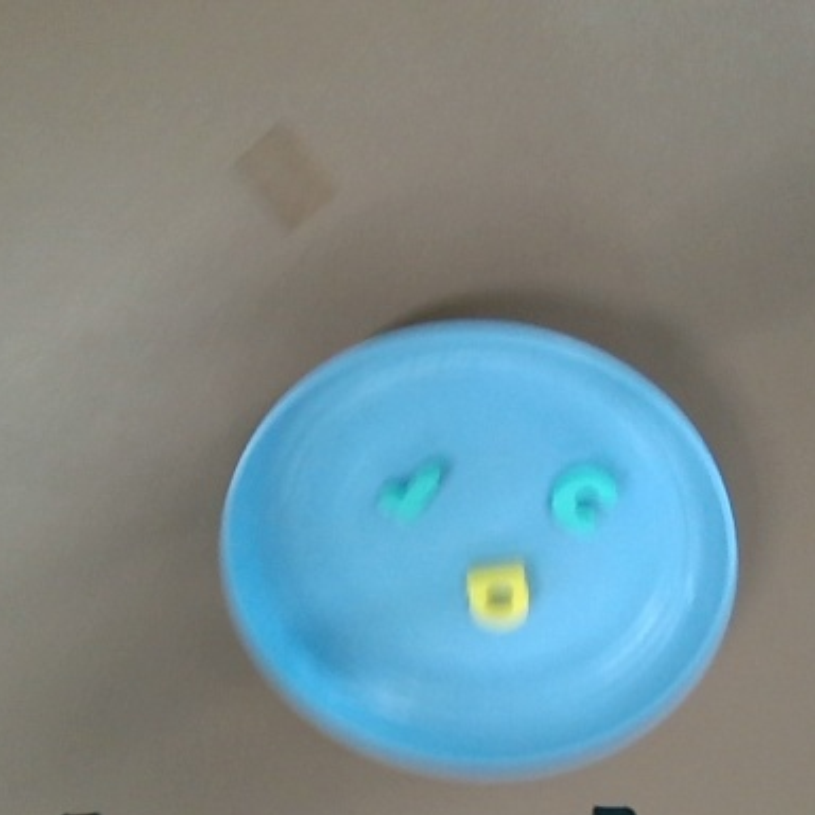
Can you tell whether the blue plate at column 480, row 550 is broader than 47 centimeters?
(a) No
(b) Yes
a
